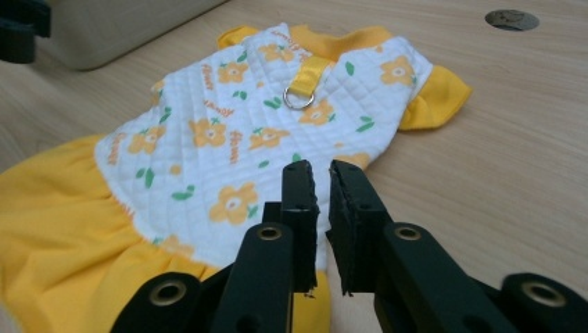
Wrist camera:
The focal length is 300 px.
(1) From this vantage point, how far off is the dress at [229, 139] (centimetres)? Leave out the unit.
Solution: 21.7
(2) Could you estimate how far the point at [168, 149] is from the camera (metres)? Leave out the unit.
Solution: 0.214
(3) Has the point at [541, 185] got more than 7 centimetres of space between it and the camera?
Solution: Yes
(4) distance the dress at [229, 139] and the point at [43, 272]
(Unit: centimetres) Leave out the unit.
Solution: 12.9
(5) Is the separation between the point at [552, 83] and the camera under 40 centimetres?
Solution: Yes
